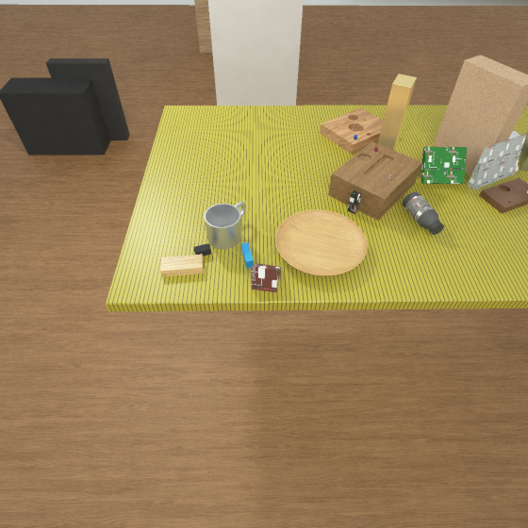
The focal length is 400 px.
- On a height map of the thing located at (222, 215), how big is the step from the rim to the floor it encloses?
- 6.0 cm
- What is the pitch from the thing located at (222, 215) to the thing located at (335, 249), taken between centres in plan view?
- 21.3 cm
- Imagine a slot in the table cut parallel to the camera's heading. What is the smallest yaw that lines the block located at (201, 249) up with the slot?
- 70°
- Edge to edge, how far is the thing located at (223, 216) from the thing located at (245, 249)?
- 1.9 cm
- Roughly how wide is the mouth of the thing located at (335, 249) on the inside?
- 19.2 cm
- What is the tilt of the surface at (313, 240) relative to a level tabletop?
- 0°
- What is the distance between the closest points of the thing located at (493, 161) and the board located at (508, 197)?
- 2.2 cm
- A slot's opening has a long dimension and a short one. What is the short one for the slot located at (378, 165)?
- 2.6 cm
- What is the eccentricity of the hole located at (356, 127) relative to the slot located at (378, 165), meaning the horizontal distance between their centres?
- 23.3 cm
